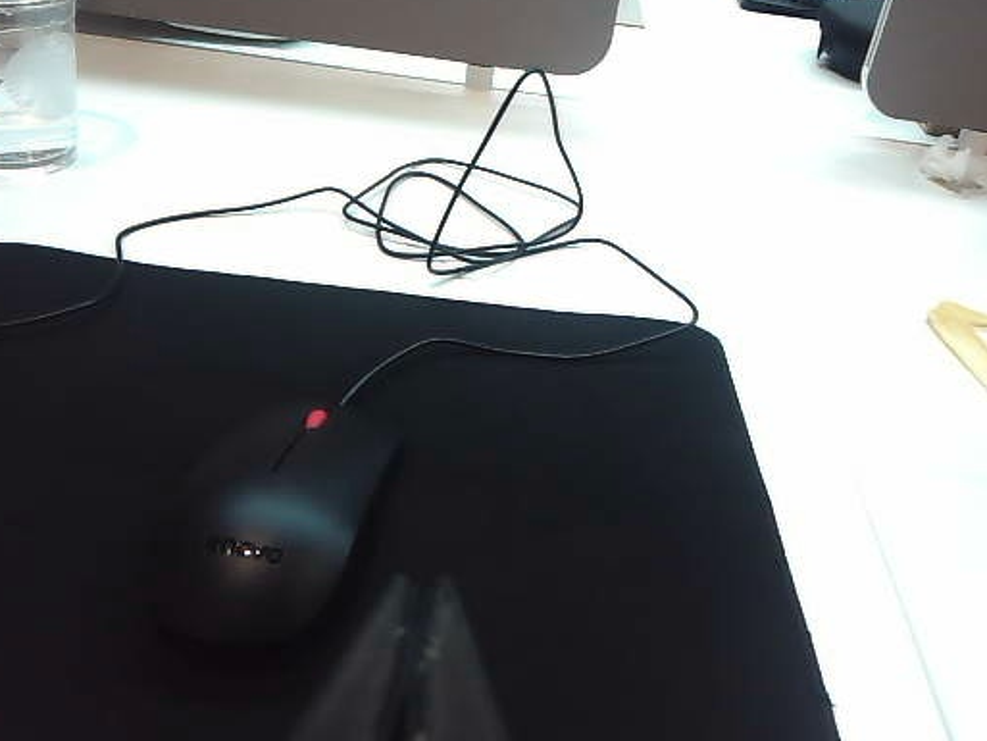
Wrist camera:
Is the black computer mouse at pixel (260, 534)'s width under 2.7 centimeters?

No.

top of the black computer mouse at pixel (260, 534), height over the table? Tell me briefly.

It reaches 3.1 centimeters.

